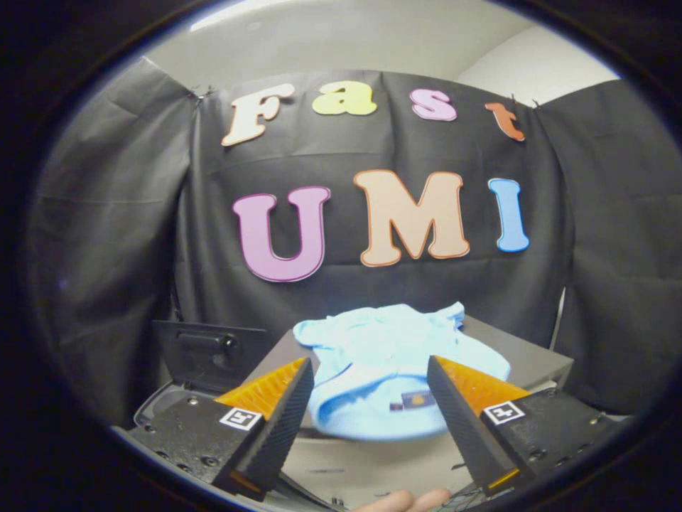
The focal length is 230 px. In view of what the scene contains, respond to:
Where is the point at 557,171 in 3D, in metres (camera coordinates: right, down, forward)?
(0.912, -0.448, 0.608)

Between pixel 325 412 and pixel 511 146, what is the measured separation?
1.028 m

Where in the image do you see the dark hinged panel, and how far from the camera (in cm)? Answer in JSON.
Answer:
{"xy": [207, 352], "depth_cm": 41.2}

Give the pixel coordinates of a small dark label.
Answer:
(413,400)

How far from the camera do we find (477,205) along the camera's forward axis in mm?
610

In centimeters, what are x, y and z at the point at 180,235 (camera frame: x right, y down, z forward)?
(-52.7, -8.3, 62.1)

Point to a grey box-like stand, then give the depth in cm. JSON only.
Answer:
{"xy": [523, 355], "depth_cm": 20.0}

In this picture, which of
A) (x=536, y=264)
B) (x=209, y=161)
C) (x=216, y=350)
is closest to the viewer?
(x=216, y=350)

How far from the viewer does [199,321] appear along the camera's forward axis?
62.5cm

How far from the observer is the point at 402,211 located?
0.597 metres

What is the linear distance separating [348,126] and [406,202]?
1.136 feet

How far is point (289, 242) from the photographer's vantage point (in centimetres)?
64.2

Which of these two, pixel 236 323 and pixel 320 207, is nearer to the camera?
pixel 320 207

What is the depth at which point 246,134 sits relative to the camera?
2.095ft

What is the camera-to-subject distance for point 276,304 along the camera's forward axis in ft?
2.157

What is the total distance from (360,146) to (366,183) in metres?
0.157

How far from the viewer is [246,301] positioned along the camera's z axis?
666 millimetres

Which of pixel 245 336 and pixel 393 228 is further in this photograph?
pixel 393 228

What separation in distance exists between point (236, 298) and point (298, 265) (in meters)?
0.246

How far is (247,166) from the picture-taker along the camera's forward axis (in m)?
0.645
